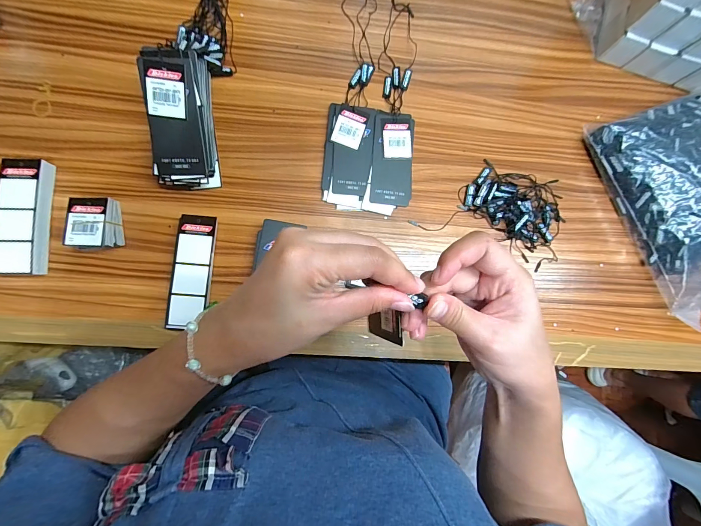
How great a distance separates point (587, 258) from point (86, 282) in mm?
602

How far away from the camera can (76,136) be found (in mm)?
363

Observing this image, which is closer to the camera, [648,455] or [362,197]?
[362,197]

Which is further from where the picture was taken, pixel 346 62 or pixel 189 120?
pixel 346 62

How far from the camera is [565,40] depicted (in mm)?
440

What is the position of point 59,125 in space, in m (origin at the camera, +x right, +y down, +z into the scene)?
(-0.329, -0.156, 0.363)

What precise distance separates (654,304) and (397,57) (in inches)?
18.09

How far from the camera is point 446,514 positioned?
0.21 metres

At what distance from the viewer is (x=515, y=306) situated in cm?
19.6

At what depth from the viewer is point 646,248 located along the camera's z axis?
414 millimetres

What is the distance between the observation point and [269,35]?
1.332 feet

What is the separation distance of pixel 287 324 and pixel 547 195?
393 millimetres

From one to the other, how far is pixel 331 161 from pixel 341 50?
0.15 meters

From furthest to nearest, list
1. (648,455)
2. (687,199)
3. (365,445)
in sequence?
(648,455) → (687,199) → (365,445)

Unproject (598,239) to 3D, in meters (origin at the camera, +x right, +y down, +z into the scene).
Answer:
(0.328, -0.032, 0.425)

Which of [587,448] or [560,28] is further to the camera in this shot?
[587,448]

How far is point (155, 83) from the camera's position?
313 millimetres

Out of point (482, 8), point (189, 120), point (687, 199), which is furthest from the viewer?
point (482, 8)

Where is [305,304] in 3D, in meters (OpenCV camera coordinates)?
(-0.024, 0.022, 0.173)

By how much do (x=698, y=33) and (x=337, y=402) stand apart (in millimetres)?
602

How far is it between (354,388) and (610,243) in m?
0.39

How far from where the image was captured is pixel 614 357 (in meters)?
0.41

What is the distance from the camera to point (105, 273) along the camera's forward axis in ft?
1.17
